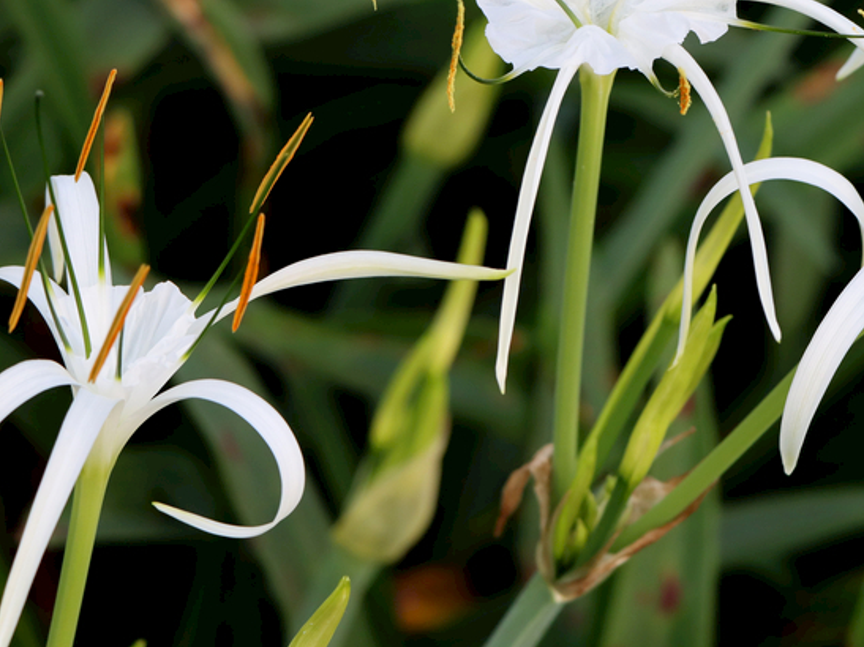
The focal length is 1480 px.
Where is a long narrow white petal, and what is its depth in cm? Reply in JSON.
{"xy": [525, 218], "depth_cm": 31.9}
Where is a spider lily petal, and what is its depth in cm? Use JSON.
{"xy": [49, 510], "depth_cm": 32.0}
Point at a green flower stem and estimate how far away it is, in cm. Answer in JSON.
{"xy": [578, 273], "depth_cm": 37.4}
